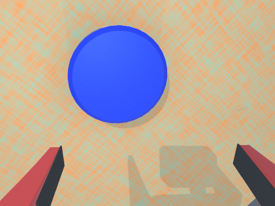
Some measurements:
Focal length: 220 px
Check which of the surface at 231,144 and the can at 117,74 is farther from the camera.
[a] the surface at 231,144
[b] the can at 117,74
a

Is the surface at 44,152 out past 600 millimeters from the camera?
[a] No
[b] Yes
a

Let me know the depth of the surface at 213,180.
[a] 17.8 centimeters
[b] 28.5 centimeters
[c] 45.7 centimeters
b

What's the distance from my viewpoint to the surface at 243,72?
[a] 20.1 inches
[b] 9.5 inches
b

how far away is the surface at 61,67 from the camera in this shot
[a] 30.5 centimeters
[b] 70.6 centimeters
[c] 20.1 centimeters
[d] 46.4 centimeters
c

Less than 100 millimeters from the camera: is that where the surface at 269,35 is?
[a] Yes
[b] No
b

